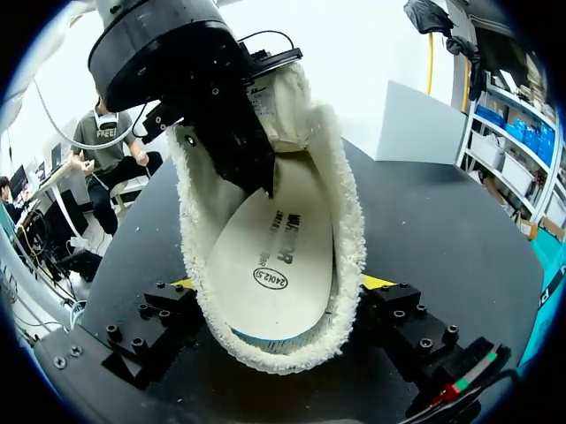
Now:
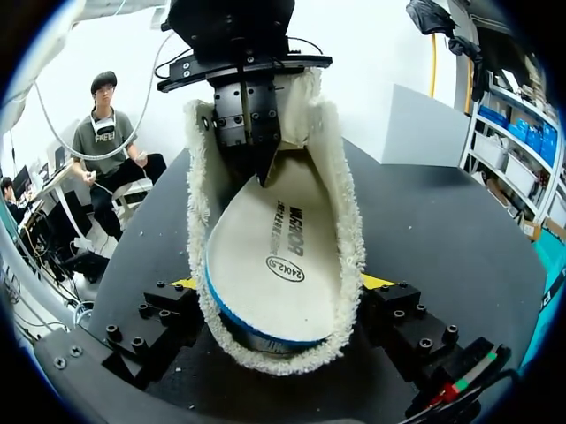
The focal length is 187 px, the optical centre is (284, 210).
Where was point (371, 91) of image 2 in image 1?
[367, 88]
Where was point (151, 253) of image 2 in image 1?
[145, 253]
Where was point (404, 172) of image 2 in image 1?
[400, 170]
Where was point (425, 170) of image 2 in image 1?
[421, 167]
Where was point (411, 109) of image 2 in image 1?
[408, 107]
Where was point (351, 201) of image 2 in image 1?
moved
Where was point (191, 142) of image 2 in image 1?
moved
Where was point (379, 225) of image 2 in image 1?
[376, 223]
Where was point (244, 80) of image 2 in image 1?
moved
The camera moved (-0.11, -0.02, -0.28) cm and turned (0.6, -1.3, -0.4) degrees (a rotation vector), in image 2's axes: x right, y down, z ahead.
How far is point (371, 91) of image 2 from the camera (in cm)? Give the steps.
In image 1: (367, 88)
Lens distortion: too large to triangulate
Estimated depth ≈ 24.8 cm
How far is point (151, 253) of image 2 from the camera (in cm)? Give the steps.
In image 1: (145, 253)
Lens distortion: too large to triangulate
Estimated depth ≈ 13.7 cm
